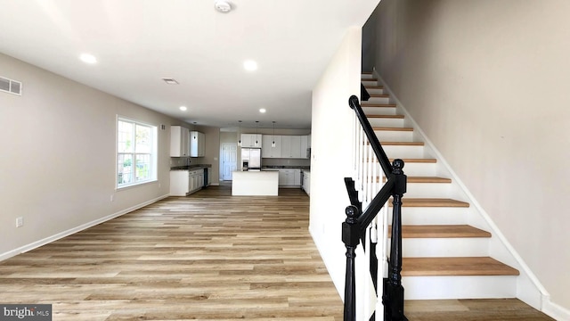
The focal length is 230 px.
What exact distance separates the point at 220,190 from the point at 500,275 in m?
7.99

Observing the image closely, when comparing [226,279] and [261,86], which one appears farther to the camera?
[261,86]

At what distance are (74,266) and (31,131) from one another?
1.96m

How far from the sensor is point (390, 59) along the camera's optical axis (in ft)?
12.5

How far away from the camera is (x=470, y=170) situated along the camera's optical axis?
7.14ft

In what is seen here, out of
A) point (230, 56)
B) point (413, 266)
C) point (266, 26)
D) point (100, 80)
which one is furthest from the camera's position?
point (100, 80)

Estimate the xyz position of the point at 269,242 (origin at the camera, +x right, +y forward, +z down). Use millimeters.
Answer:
(-240, 3480, 1266)

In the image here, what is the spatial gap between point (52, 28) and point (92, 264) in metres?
2.56

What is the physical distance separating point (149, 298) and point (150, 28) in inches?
99.3

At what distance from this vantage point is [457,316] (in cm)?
151

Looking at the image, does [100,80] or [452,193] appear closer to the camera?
[452,193]

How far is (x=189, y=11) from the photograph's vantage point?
188cm

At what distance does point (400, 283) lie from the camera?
1.43 metres

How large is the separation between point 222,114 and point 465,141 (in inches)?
226

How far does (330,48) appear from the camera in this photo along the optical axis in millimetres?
2475

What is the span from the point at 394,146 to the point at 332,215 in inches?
45.6

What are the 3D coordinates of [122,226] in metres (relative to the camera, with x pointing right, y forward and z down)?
(-2.99, 4.17, 1.21)

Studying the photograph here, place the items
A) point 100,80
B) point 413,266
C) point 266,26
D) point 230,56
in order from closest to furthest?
point 413,266, point 266,26, point 230,56, point 100,80

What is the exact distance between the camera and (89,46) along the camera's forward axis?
2529mm

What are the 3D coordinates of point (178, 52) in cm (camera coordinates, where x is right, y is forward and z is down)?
(-123, 262, -125)

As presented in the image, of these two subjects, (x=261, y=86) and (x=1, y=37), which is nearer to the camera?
(x=1, y=37)

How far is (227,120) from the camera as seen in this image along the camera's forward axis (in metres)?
7.73

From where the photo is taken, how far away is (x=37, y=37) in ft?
7.65
